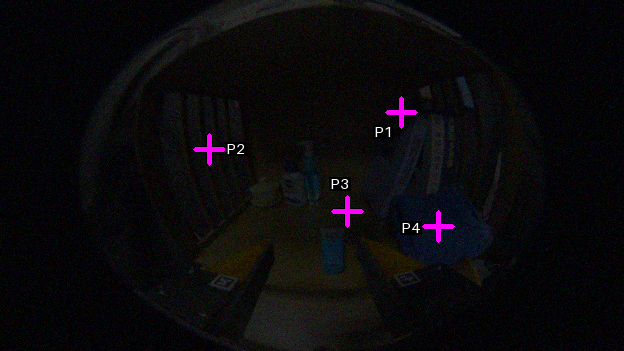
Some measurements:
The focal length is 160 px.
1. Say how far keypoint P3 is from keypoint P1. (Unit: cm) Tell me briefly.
roughly 36.6 centimetres
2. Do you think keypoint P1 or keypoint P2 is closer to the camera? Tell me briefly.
Keypoint P2, by the look of it.
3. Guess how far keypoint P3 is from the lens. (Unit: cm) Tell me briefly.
Estimated at 38.0 centimetres.
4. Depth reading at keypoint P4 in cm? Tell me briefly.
Estimated at 18.1 centimetres.
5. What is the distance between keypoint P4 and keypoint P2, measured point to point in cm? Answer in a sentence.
It comes to 48.0 centimetres.
